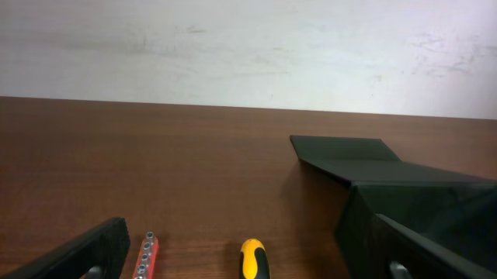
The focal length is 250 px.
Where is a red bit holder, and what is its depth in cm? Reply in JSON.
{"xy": [149, 250], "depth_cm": 25.3}
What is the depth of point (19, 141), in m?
0.419
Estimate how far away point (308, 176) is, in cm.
41.4
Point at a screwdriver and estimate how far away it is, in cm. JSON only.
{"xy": [254, 264], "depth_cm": 23.5}
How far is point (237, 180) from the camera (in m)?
0.387
